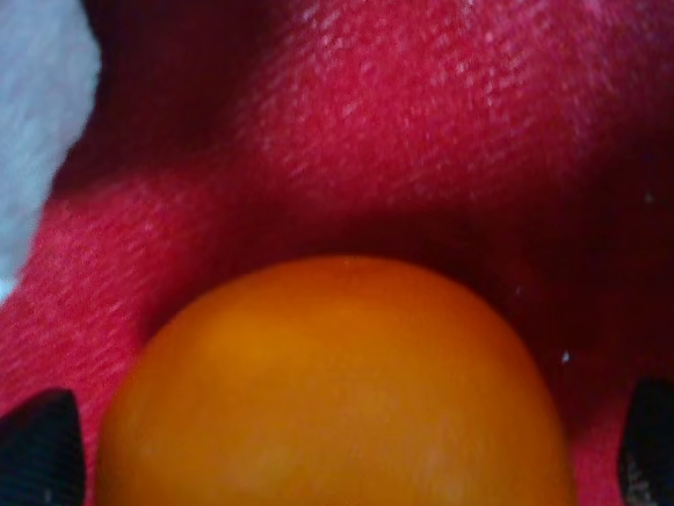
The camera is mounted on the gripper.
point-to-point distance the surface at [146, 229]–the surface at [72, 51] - 43mm.
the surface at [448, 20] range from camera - 116mm.
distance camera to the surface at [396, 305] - 104mm.
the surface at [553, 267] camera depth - 134mm.
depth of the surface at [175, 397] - 99mm.
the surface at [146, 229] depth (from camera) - 133mm.
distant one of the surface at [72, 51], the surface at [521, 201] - The surface at [521, 201].
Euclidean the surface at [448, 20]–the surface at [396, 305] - 48mm.
